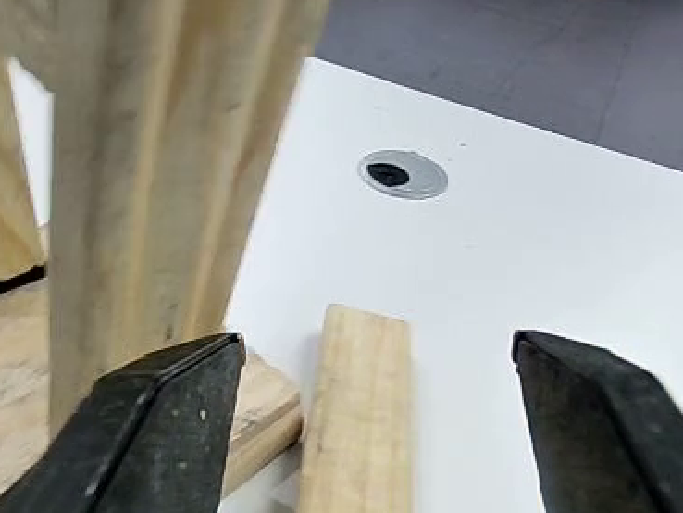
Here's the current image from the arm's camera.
Input: camera to point (67, 219) distance pls
No need to be exact. Reply in plain English.
Output: Maybe 10 cm.
Input: Between point (221, 95) and point (654, 443), what's closest to the camera? Reply in plain English.
Output: Pretty sure it's point (654, 443).
Input: How far from the camera would you say point (80, 60) is? No need to be exact. Reply in plain English.
Output: It's about 9 cm away.
